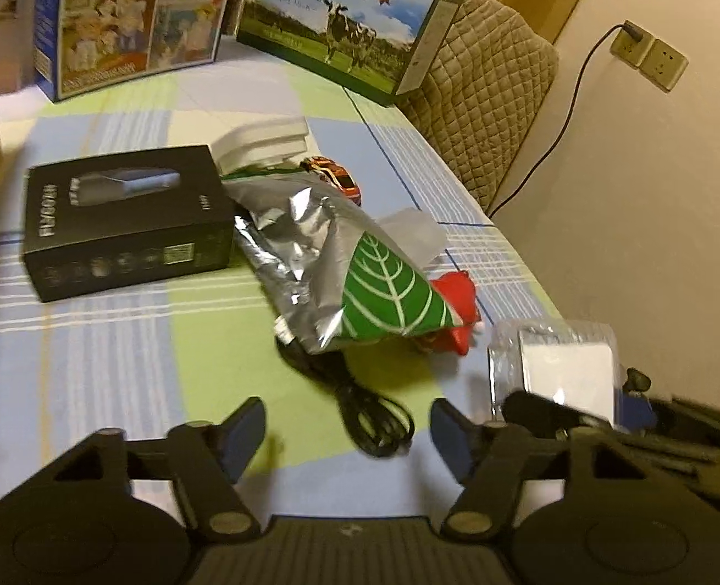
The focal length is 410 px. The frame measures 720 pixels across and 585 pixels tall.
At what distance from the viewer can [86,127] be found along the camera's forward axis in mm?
297

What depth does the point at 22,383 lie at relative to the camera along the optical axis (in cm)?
15.4

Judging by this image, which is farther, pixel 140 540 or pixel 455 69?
pixel 455 69

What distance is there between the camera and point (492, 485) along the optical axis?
7.0cm

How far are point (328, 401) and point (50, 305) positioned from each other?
173 mm

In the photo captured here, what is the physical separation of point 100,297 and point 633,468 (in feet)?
0.833

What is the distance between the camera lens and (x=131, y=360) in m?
0.190

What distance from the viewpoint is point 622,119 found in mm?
653

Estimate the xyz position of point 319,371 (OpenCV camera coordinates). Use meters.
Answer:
(-0.022, 0.043, 0.220)

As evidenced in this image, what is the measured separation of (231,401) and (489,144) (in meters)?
0.833

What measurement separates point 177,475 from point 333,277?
13.3 centimetres

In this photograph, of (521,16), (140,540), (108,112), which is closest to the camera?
(140,540)

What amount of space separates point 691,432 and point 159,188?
320 mm

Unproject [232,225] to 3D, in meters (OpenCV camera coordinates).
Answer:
(-0.073, -0.039, 0.225)

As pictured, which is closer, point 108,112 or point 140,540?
point 140,540

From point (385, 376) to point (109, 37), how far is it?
0.423 metres

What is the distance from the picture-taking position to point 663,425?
16.4 cm

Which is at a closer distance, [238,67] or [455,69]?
[238,67]

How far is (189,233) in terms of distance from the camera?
0.699ft

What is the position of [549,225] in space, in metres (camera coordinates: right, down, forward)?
(0.432, -0.154, 0.858)

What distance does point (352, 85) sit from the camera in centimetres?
50.9

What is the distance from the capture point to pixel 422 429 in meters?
0.224

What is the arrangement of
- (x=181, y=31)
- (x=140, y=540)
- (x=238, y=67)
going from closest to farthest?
(x=140, y=540)
(x=181, y=31)
(x=238, y=67)
